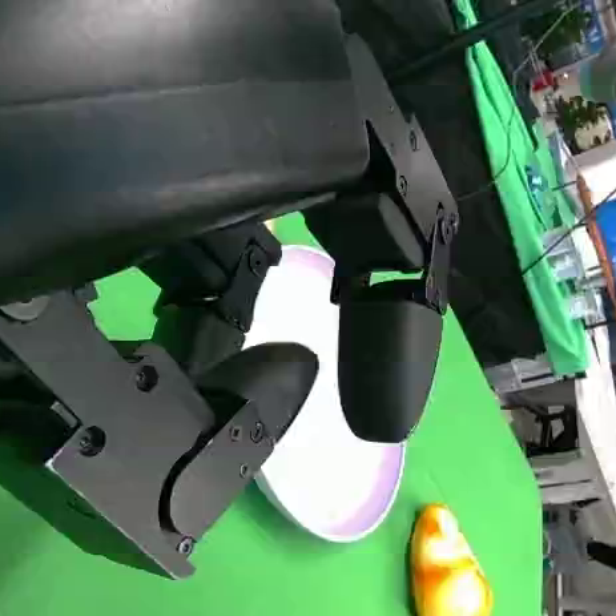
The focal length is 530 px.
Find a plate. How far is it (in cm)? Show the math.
Position in the image: (333, 479)
Edges: (315, 251), (335, 540)
Apparent span = √((335 − 315)² + (540 − 251)²) = 290 px
Actual span ≈ 19.0 cm
Distance = focal length × actual span / apparent span = 530 × 19.0 / 290 = 34.7 cm
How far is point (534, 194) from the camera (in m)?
0.980
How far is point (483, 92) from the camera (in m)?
0.809
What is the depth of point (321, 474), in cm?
33.9
